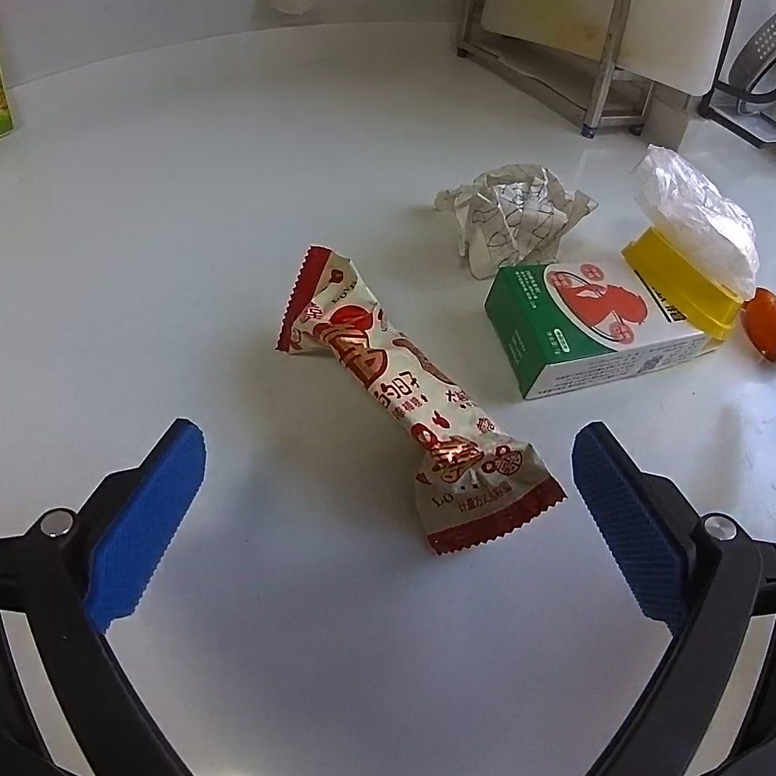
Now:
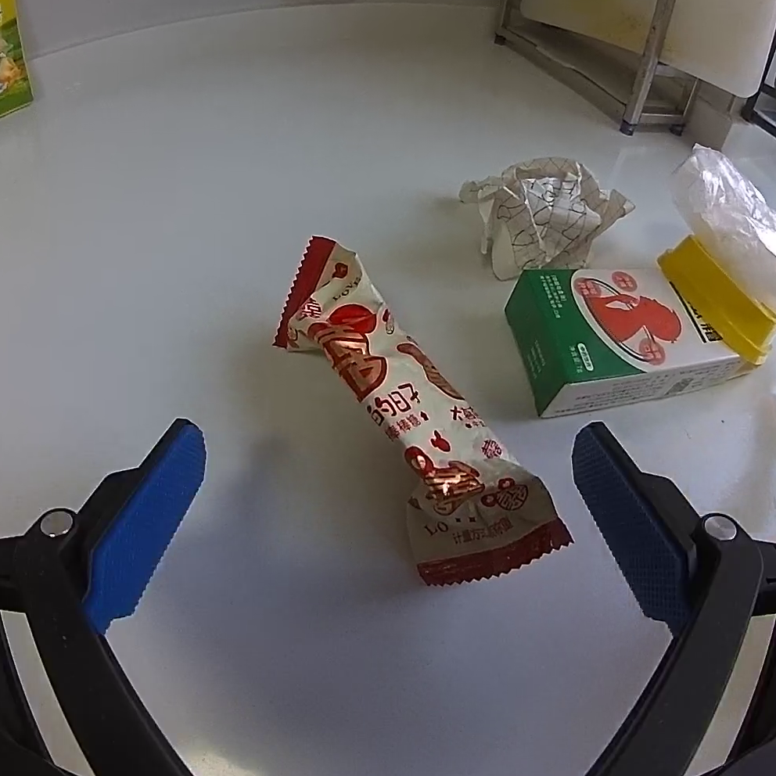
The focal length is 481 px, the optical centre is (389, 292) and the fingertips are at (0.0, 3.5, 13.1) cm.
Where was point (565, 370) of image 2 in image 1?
[544, 353]
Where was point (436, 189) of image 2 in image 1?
[415, 199]
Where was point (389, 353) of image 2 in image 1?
[387, 346]
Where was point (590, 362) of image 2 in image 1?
[567, 345]
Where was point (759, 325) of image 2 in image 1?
[720, 303]
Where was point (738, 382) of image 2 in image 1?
[706, 358]
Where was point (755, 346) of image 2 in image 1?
[718, 323]
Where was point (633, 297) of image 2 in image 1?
[601, 286]
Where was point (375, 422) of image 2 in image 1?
[382, 405]
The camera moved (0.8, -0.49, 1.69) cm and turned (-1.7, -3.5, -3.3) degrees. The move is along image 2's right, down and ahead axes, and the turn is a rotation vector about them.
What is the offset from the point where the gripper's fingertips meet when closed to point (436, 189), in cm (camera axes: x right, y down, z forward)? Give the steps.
Same point in image 1: (415, 199)
Lens distortion: too large to triangulate
Depth ≈ 25.9 cm
Right of the camera ≈ 2.6 cm
Down from the camera ≈ -5.7 cm
From the fingertips = (right, down, depth) - fingertips = (2.6, -5.7, 25.9) - (0.0, 3.5, 13.1) = (2.6, -9.2, 12.8) cm
Between the fingers? no
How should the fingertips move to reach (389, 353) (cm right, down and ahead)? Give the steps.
Same point in image 1: (387, 346)
Lens distortion: small
With the camera's turn undone = (387, 346) rotated by (1.7, 3.5, 3.3) degrees = (414, 332)
Shift in x = 414 - 389 = 25 px
Pixels from centre = 414 - 389 = 25 px
Depth = (focal length × move right - pixels from centre × move ahead) / shift = (481 × 0.8 - 25 × 1.69) / 25 = (384.8 - 42.25) / 25 = 342.55 / 25 = 13.7 cm
Right of the camera = (x - centre x) × depth / focal length = (389 - 389) × 13.7 / 481 = 0.0 cm
Down from the camera = (y - centre y) × depth / focal length = (353 - 292) × 13.7 / 481 = 1.7 cm
From the fingertips = (right, down, depth) - fingertips = (0.0, 1.7, 13.7) - (0.0, 3.5, 13.1) = (0.0, -1.8, 0.6) cm
Between the fingers? maybe
